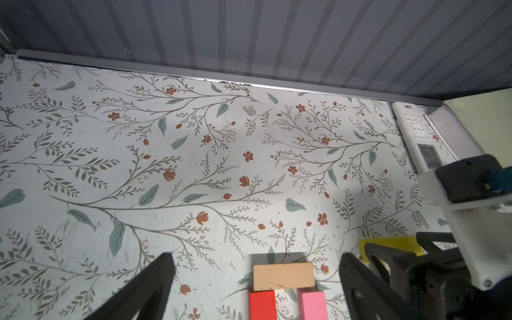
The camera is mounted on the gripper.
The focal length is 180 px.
1. Would moving the yellow rectangular wooden block near x=285, y=276 leftward in the camera view bring it horizontally closer to the white remote?
no
2. If a cloth were dragged sideways across the view toward the right, which would be the final one it met, the white remote or the yellow rectangular wooden block near x=285, y=276?
the white remote
